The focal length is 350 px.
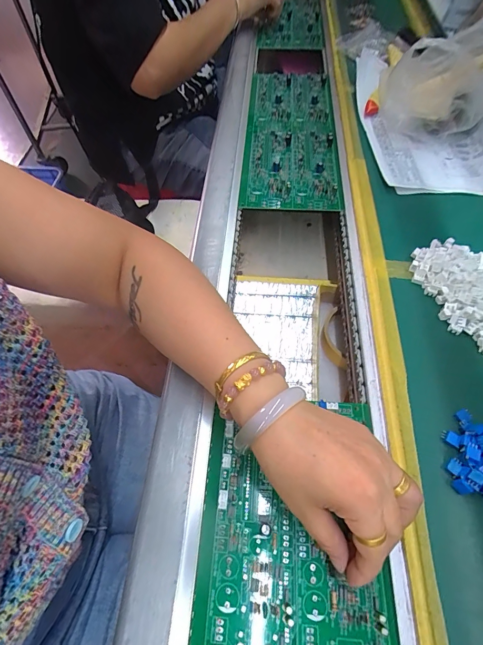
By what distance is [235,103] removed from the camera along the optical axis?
23.50 inches

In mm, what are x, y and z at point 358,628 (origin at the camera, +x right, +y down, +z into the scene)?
(78, 204, 230)

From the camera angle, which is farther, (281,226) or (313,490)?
(281,226)

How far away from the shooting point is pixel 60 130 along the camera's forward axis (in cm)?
171.4

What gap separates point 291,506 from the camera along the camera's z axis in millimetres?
218

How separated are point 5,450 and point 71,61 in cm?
87.3

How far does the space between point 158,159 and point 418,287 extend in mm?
730

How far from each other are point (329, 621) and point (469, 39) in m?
0.577

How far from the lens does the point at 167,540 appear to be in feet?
0.814

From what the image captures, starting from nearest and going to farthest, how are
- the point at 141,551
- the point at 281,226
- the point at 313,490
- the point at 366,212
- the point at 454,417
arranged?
the point at 313,490
the point at 141,551
the point at 454,417
the point at 366,212
the point at 281,226

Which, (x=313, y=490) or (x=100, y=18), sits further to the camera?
(x=100, y=18)

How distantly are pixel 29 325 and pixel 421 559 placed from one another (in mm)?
328

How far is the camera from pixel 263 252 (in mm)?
551

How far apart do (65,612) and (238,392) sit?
0.301 m

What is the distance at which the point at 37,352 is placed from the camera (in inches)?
10.84

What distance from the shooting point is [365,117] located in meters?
0.530

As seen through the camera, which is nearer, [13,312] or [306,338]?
[13,312]

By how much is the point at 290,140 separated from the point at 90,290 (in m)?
0.385

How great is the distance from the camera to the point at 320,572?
0.246 m

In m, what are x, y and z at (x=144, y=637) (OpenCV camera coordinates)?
(-0.062, 0.202, 0.222)

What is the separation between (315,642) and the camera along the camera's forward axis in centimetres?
22.8

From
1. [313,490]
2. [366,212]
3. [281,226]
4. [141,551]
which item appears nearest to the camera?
[313,490]

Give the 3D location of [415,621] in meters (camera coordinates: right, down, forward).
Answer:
(0.114, 0.196, 0.226)
